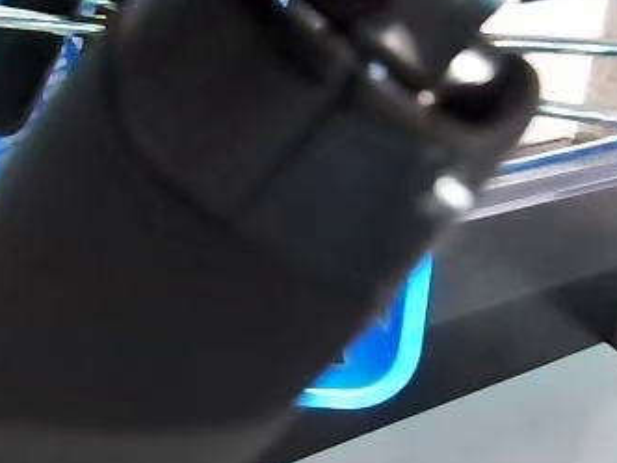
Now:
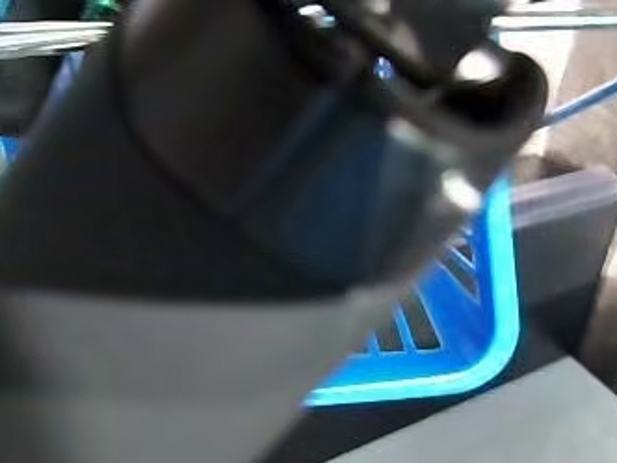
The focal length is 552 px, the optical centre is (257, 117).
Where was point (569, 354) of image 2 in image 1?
[603, 339]
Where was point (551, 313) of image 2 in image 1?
[581, 296]
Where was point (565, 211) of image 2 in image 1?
[596, 187]
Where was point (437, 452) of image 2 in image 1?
[468, 431]
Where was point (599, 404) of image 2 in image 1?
out of view
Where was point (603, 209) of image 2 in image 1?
out of view
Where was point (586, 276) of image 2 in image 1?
out of view
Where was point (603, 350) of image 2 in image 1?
out of view
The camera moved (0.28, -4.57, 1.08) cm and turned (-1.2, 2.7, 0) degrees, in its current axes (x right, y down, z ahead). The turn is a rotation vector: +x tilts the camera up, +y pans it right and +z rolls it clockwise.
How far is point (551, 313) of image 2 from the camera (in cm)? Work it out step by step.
In image 1: (581, 296)
Lens distortion: small
Corrected for the turn = (581, 296) rotated by (1.2, -2.7, 0) degrees = (545, 279)
Disparity in y = 279 - 313 = -34 px
Pixels from centre = 279 - 117 = 162 px
Depth = (focal length * move down - pixels from centre * move ahead) / disparity = (552 * (-4.57) - 162 * 1.08) / (-34) = (-2522.64 - 174.96) / (-34) = -2697.6 / (-34) = 79.3 cm
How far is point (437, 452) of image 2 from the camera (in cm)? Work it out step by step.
In image 1: (468, 431)
Lens distortion: small
Corrected for the turn = (468, 431) rotated by (1.2, -2.7, 0) degrees = (436, 411)
Disparity in y = 411 - 452 = -41 px
Pixels from centre = 411 - 117 = 294 px
Depth = (focal length * move down - pixels from centre * move ahead) / disparity = (552 * (-4.57) - 294 * 1.08) / (-41) = (-2522.64 - 317.52) / (-41) = -2840.16 / (-41) = 69.3 cm
